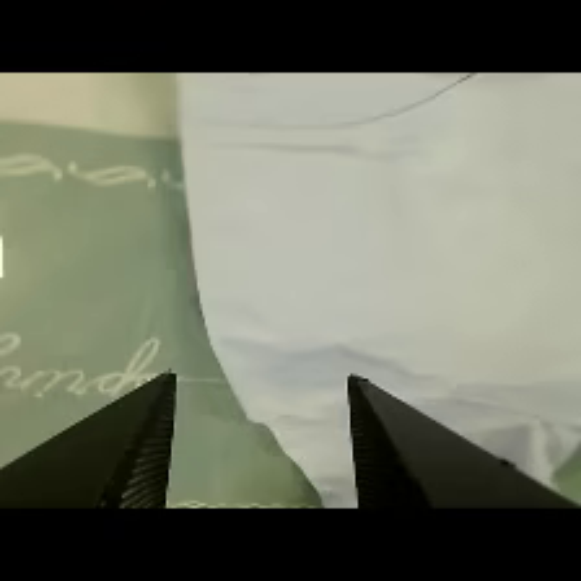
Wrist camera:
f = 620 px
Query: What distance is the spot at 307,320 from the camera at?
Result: Roughly 30.9 centimetres from the viewpoint.
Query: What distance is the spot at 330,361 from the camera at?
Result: Roughly 33.0 centimetres from the viewpoint.
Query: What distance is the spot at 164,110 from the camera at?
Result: Roughly 22.8 centimetres from the viewpoint.
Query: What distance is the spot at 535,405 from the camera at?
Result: Roughly 37.4 centimetres from the viewpoint.
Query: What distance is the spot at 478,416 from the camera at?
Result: Roughly 38.0 centimetres from the viewpoint.
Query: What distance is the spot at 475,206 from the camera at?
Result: Roughly 27.4 centimetres from the viewpoint.
